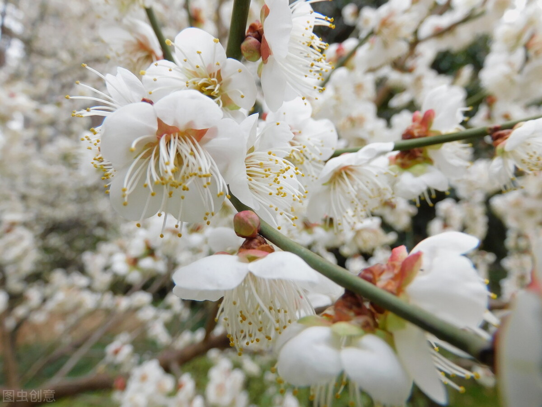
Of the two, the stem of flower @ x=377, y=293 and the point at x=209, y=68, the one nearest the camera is the stem of flower @ x=377, y=293.
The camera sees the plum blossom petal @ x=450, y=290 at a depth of 58 mm.
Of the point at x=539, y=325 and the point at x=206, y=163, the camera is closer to the point at x=539, y=325.
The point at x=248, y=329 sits 85 mm from the camera.
